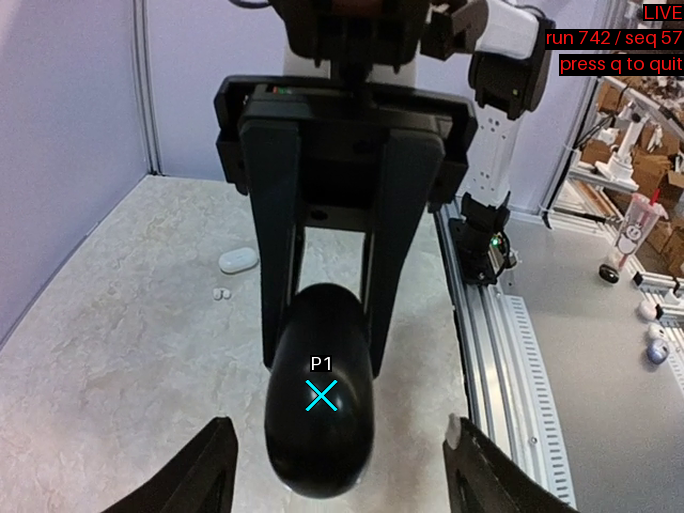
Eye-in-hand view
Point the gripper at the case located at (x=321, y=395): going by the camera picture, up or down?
up

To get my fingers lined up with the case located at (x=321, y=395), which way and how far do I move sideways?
0.4 cm left

